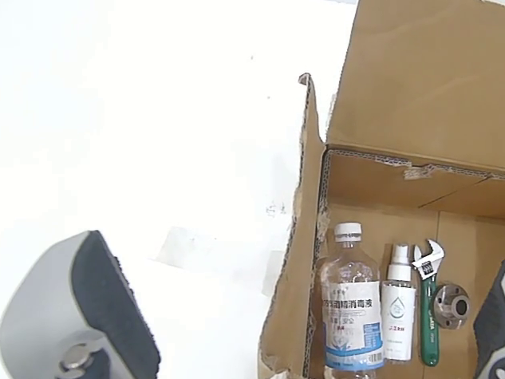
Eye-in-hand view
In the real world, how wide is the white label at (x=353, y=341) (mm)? ~57 millimetres
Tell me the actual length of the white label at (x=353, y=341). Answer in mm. ~90 millimetres
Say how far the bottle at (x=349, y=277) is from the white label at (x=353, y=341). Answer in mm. ~67 millimetres
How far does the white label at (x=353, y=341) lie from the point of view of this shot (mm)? ~391 millimetres
